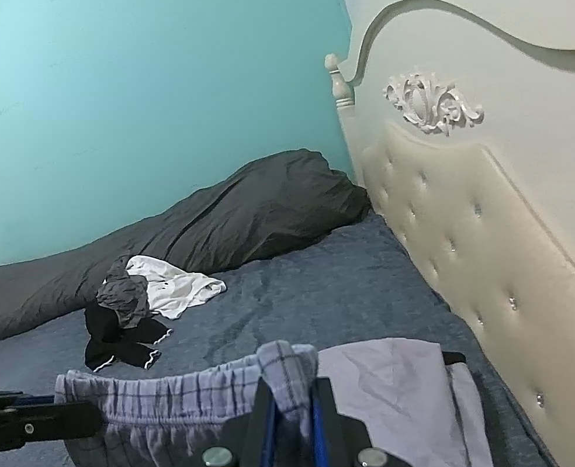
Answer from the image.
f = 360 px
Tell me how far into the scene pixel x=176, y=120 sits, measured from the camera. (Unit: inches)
It's 50.6 in away.

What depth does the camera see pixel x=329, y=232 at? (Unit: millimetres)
Looks like 1123 mm.

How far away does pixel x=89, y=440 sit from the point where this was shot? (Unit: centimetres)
I'd say 14.4 cm.

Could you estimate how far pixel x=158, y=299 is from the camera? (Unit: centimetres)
Looks like 103.8 cm.

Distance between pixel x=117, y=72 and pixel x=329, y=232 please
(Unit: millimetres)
Best guess: 1024 mm.

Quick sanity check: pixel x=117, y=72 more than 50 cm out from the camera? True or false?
true

